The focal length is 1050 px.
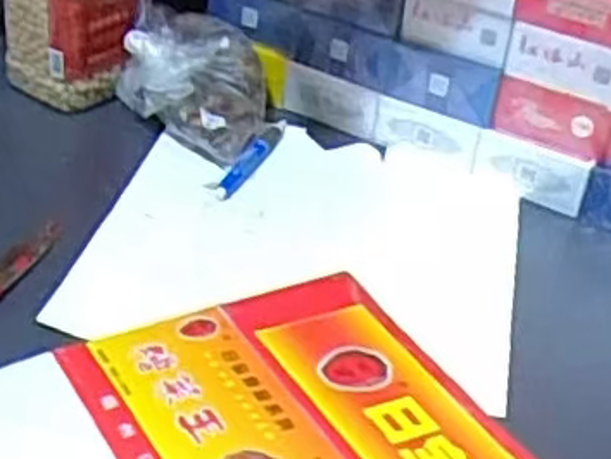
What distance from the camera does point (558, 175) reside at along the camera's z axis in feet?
2.696

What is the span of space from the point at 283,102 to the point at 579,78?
26.3 centimetres

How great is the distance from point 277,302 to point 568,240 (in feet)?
0.865

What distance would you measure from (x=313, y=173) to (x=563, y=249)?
0.717 feet

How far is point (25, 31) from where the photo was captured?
2.885 ft

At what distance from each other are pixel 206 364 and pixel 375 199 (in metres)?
0.321

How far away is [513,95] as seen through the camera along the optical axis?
81.3 centimetres

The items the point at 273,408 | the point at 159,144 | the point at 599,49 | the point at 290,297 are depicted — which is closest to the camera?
the point at 273,408

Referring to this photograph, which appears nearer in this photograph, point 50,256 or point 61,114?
point 50,256

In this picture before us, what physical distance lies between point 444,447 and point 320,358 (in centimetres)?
9.7

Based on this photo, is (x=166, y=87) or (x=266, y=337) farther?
(x=166, y=87)

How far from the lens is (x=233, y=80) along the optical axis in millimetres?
850

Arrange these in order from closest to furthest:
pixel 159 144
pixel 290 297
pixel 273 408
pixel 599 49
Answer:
pixel 273 408 → pixel 290 297 → pixel 599 49 → pixel 159 144

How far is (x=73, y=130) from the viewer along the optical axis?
2.941 ft

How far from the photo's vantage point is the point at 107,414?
1.896ft

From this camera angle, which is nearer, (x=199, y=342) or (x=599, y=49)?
(x=199, y=342)

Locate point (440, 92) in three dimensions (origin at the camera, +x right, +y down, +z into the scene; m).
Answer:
(0.108, -0.109, 0.840)

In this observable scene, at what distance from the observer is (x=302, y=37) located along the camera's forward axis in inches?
35.34

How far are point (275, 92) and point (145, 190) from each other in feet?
0.470

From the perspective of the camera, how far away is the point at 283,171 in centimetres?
90.1

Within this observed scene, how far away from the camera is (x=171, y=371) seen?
61.4 cm

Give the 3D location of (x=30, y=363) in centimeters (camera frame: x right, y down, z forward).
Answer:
(-16.3, 7.9, 61.2)

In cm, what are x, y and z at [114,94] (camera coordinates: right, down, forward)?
(-16.2, -11.5, 88.1)
